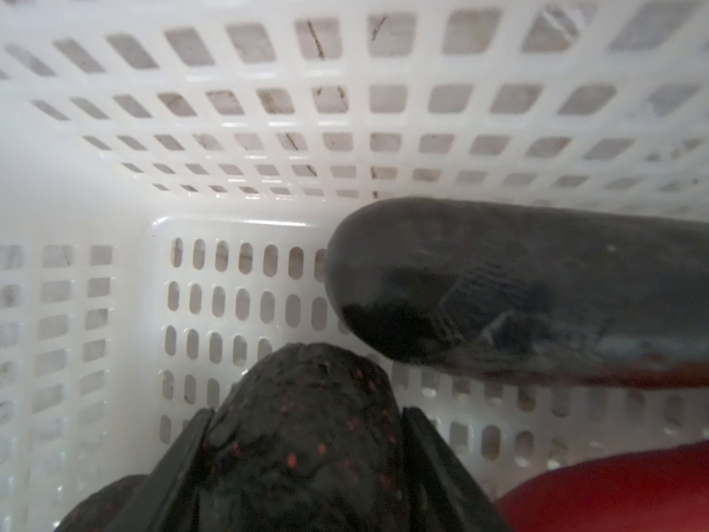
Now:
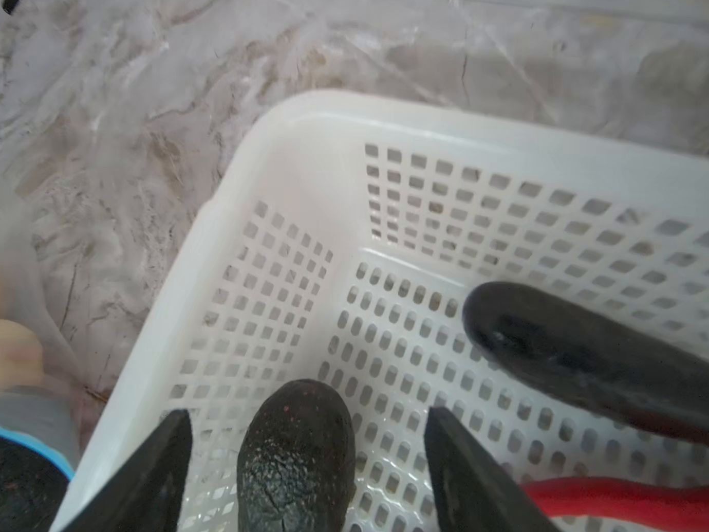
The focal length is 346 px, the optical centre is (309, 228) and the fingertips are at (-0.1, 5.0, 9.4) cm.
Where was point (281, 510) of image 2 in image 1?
out of view
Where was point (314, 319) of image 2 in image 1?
[120, 363]
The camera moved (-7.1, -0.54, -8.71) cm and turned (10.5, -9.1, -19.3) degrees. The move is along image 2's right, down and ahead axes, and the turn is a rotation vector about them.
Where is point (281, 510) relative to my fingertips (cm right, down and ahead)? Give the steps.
Match in image 1: out of view, so can't triangulate
Depth ≈ 15.4 cm
Right of the camera ≈ -1.3 cm
Down from the camera ≈ 11.8 cm
Offset = (right, down, depth) - fingertips = (-1.3, 11.8, 15.4) - (-0.1, 5.0, 9.4) = (-1.2, 6.8, 6.0) cm
Would closing now pinch that exact spot? no
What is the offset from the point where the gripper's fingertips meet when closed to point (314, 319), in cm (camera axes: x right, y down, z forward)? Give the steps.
Match in image 1: (120, 363)
Lens distortion: small
With the camera's turn undone = (120, 363) rotated by (-10.5, 9.1, 19.3) degrees = (132, 363)
Parallax in x = 132 - 314 = -182 px
Pixels from centre = 132 - 309 = -177 px
Depth = (focal length * move right - pixels from centre * move ahead) / parallax = (346 * (-7.1) - (-177) * (-8.71)) / (-182) = (-2456.6 - 1541.67) / (-182) = -3998.27 / (-182) = 22.0 cm
Right of the camera ≈ 0.3 cm
Down from the camera ≈ 5.4 cm
Offset = (right, down, depth) - fingertips = (0.3, 5.4, 22.0) - (-0.1, 5.0, 9.4) = (0.4, 0.4, 12.6) cm
Would closing now pinch that exact spot? no
